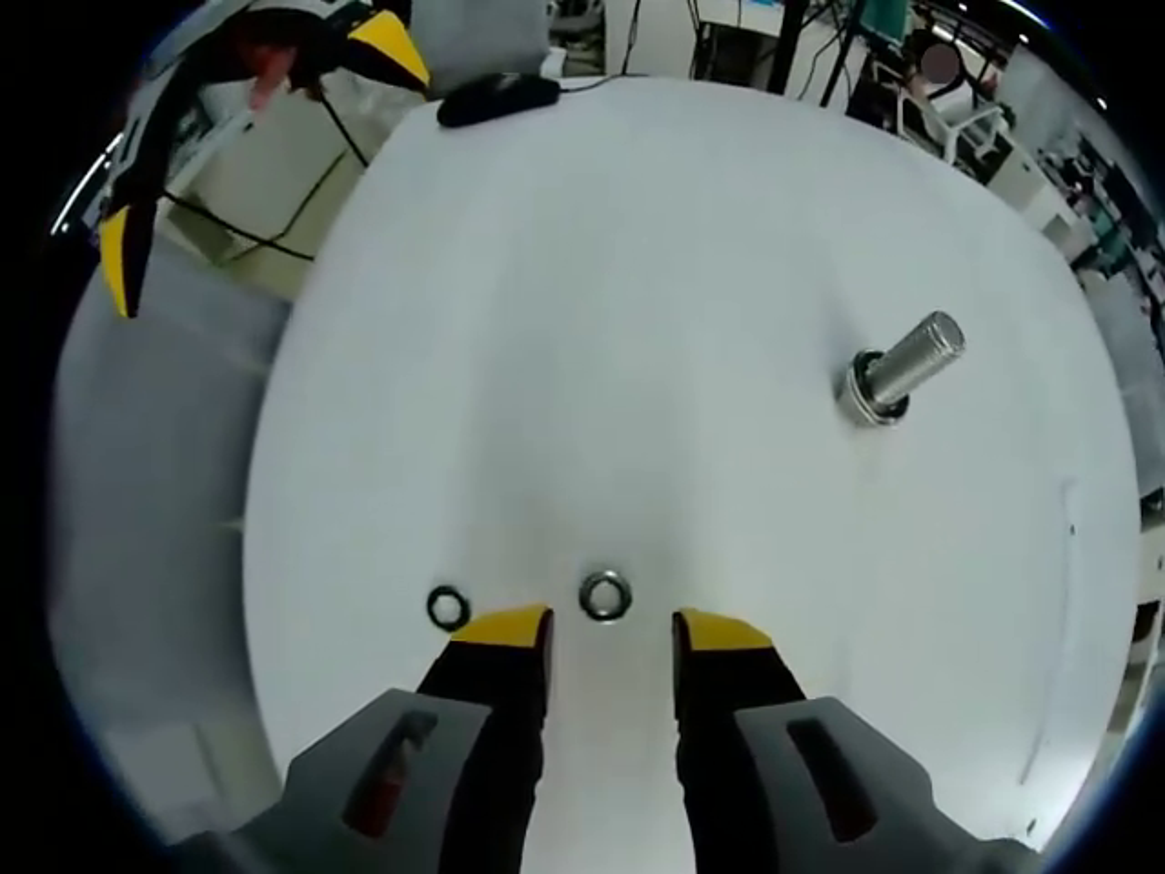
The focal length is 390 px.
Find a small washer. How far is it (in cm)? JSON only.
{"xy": [601, 581], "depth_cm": 13.6}
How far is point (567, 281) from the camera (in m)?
0.17
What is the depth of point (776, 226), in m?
0.18
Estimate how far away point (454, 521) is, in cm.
14.4
